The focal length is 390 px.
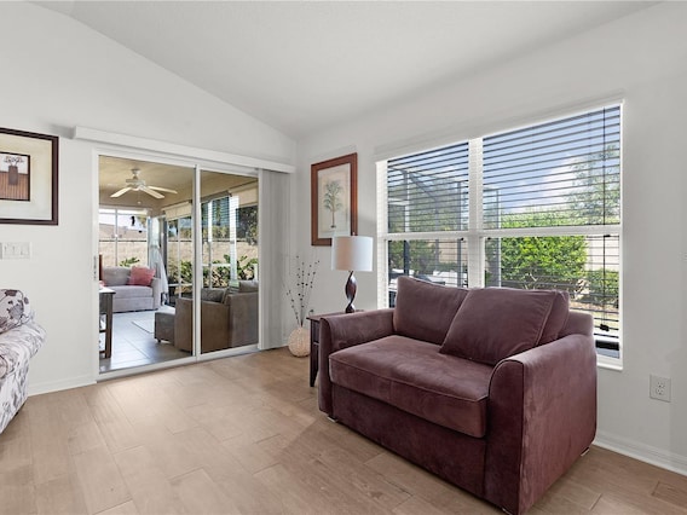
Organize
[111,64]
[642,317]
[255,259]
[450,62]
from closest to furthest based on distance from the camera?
[642,317], [450,62], [111,64], [255,259]

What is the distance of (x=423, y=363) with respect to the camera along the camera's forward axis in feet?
6.81

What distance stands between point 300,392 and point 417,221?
5.44 feet

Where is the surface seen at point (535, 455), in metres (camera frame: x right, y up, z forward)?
(0.78, -0.80, 1.61)

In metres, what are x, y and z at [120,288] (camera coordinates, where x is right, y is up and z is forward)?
(-1.98, -0.27, 3.48)

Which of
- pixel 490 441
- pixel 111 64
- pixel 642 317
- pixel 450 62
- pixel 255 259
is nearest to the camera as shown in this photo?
pixel 490 441

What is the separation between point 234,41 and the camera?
119 inches

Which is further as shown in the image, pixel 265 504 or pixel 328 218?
pixel 328 218

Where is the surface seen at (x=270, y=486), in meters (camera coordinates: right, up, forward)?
(-0.34, -1.05, 1.81)

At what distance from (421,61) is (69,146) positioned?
278 centimetres

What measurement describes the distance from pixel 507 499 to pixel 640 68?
7.38ft

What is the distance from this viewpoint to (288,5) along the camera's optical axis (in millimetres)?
2542

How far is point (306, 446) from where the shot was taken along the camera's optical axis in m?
2.18

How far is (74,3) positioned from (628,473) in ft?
15.1

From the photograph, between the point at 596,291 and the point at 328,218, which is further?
the point at 328,218

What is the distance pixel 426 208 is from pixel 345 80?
1241 mm

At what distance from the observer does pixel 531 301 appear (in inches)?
82.9

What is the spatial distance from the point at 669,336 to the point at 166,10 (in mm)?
3720

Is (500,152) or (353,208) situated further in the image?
(353,208)

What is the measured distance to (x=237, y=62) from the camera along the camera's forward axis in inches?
129

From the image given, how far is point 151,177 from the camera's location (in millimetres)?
3614

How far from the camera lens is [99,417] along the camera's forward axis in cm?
253

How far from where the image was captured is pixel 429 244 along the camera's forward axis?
322 cm
